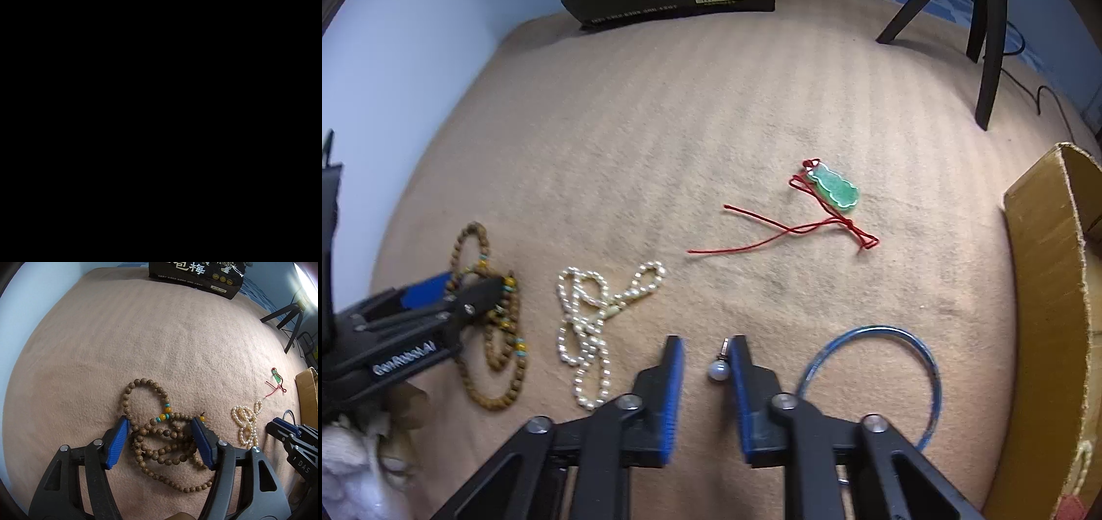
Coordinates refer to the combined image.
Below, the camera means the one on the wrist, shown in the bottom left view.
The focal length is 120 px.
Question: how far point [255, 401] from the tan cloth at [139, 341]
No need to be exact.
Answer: 7in

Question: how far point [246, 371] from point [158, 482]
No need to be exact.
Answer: 7in

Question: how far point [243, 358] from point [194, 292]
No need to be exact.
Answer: 7in

